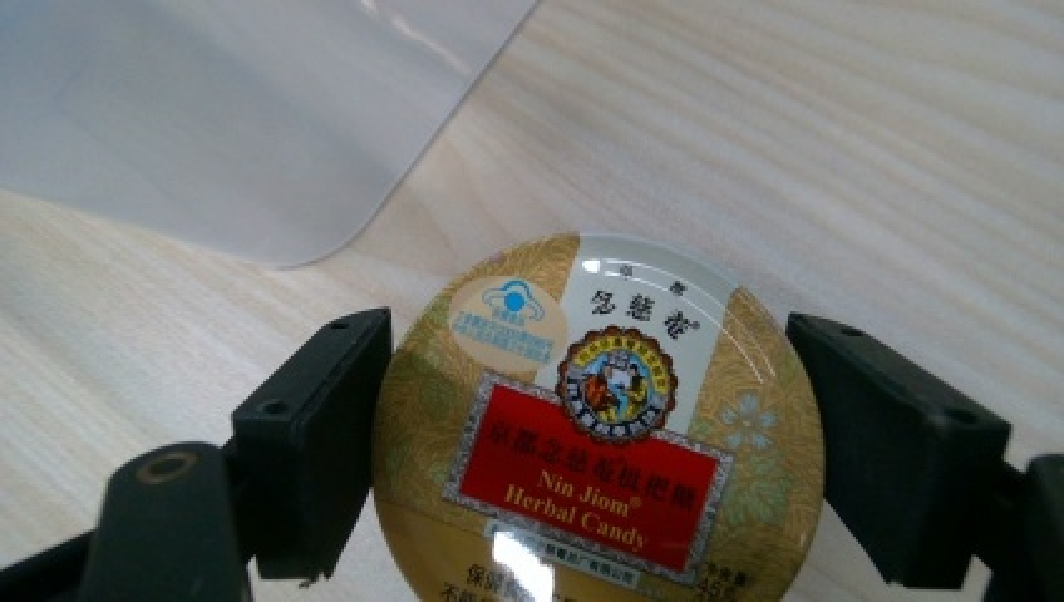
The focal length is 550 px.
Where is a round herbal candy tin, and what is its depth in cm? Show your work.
Location: (601, 445)
Edges: (377, 417), (816, 417)
Span in pixels = 816 - 377 = 439 px
Physical span ~ 5.8 cm
Distance from the camera = focal length * physical span / span in pixels = 550 * 5.8 / 439 = 7.3 cm
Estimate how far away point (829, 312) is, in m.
0.128
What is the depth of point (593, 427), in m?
0.072
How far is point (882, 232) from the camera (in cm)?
12.9
